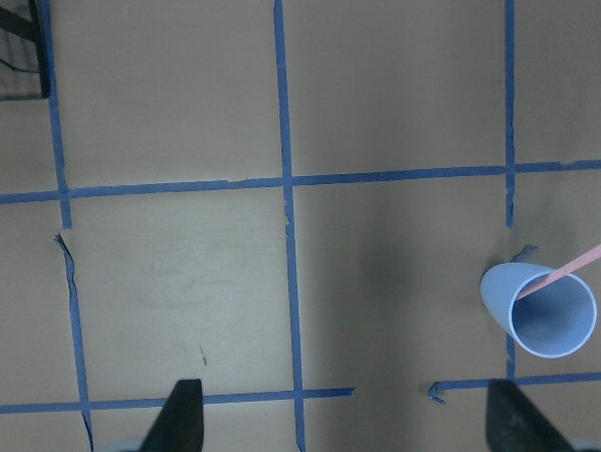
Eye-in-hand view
Question: Depth order question: does the spot at (x=545, y=434) come after the spot at (x=484, y=7) going away from the camera? Yes or no?
Answer: no

Question: Please give distance of the cup at pixel (x=544, y=312) from the spot at (x=283, y=160). No need to be exact.
Answer: 31 cm

Question: How far apart are the spot at (x=136, y=133) and the spot at (x=419, y=429) in real space, point to point? No need to be exact.
Answer: 46 cm

Question: Please give distance of the spot at (x=282, y=20) from the spot at (x=124, y=420). No need to be exact.
Answer: 47 cm

Question: Camera distance of the spot at (x=282, y=20)? No need to be exact.
Answer: 49 cm

Question: what is distance of the cup at pixel (x=544, y=312) to the camera
No need to be exact.
Answer: 48 cm

